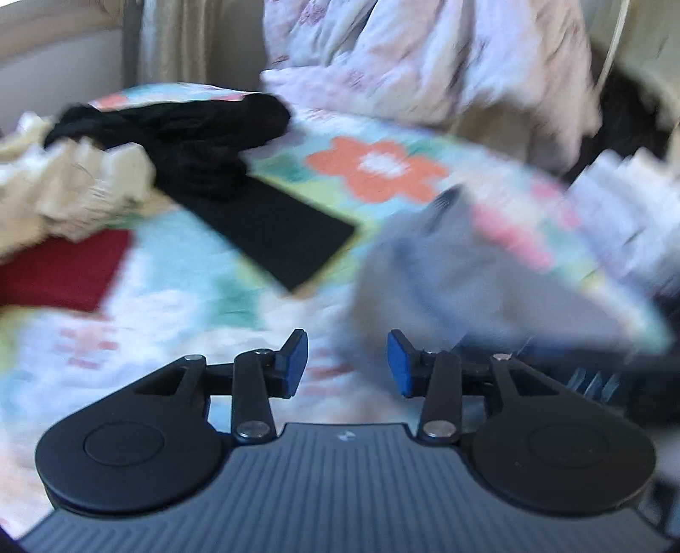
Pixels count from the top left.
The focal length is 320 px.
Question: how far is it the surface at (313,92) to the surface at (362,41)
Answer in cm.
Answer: 15.3 centimetres

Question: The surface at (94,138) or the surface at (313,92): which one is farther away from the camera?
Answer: The surface at (313,92)

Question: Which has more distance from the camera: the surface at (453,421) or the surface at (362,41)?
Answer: The surface at (362,41)

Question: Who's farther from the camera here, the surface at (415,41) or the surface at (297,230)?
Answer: The surface at (415,41)

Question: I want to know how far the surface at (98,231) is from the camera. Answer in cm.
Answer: 20.6 centimetres

